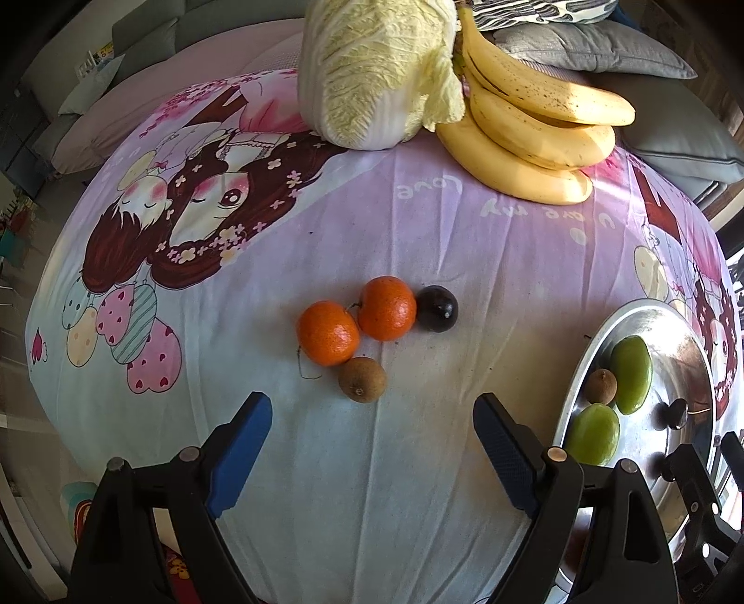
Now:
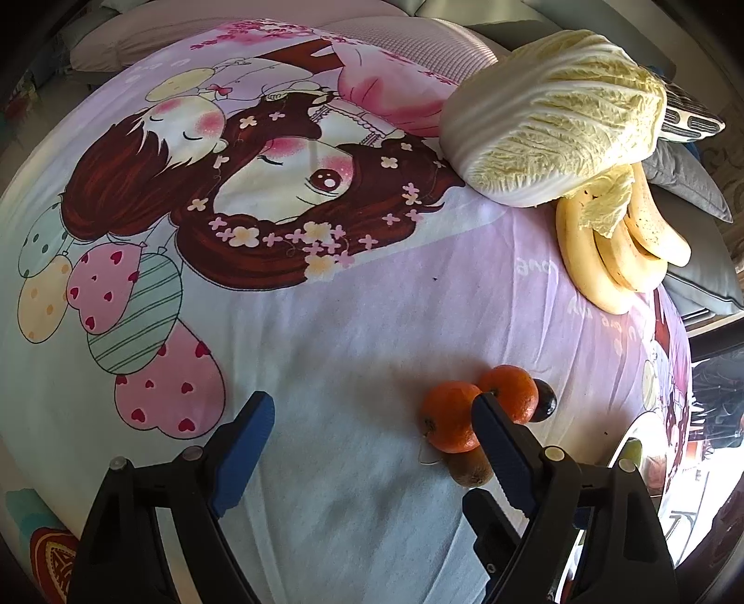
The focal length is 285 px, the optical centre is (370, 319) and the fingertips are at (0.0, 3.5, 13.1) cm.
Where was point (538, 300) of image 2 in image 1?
[430, 214]
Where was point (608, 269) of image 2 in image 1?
[520, 157]
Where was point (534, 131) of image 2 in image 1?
[334, 82]
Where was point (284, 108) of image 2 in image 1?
[201, 160]
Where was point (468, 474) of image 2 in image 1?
[347, 384]
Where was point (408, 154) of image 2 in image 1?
[291, 149]
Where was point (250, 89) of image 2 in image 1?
[179, 156]
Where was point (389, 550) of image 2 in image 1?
[305, 471]
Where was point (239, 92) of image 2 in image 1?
[172, 161]
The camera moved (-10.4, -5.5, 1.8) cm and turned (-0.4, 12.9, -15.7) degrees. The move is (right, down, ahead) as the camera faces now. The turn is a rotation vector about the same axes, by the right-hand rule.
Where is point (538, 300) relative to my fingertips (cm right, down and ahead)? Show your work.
Match in image 1: (430, 214)
Lens distortion: too large to triangulate
Estimated depth ≈ 18.4 cm
Right of the camera ≈ 12.4 cm
Down from the camera ≈ -1.4 cm
From the fingertips = (right, down, depth) − fingertips = (12.4, -1.4, 18.4) − (0.0, 3.5, 13.1) = (12.4, -4.9, 5.3) cm
Between the fingers? no
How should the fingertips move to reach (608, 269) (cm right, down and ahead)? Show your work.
Match in image 1: (520, 157)
Lens distortion: too large to triangulate
Estimated depth ≈ 18.6 cm
Right of the camera ≈ 21.3 cm
Down from the camera ≈ -4.5 cm
From the fingertips = (right, down, depth) − fingertips = (21.3, -4.5, 18.6) − (0.0, 3.5, 13.1) = (21.3, -8.0, 5.5) cm
Between the fingers? no
